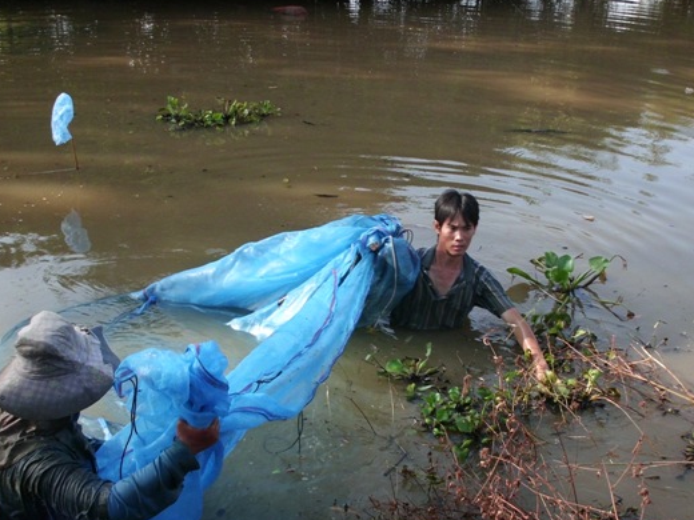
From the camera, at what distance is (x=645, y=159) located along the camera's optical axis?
667cm

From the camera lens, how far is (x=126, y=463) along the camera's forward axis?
2278 millimetres

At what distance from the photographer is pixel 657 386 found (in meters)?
2.96

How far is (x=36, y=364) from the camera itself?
1931mm

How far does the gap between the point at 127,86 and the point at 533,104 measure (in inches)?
163

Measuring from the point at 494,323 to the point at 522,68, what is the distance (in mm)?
6369

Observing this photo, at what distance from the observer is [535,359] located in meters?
3.58

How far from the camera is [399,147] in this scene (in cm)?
670

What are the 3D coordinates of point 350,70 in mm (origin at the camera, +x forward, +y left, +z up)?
(9326, -41, 2223)

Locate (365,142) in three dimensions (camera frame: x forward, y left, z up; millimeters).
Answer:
(6782, -155, 1007)

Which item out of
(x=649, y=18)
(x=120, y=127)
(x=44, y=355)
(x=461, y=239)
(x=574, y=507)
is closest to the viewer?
(x=44, y=355)

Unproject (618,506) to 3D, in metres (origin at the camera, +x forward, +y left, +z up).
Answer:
(2.80, -0.98, -0.89)

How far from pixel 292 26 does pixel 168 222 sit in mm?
7622

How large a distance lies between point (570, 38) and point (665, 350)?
30.2 feet

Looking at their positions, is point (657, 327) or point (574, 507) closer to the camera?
point (574, 507)

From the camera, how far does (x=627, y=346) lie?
3.98 meters

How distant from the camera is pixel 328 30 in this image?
38.7 ft

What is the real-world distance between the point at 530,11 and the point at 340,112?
8.60 m

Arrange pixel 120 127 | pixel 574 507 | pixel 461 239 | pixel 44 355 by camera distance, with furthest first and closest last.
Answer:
1. pixel 120 127
2. pixel 461 239
3. pixel 574 507
4. pixel 44 355

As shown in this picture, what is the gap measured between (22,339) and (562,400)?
2304mm

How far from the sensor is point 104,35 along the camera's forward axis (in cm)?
1051

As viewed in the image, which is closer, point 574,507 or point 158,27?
point 574,507

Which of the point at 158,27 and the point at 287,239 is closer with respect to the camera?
the point at 287,239
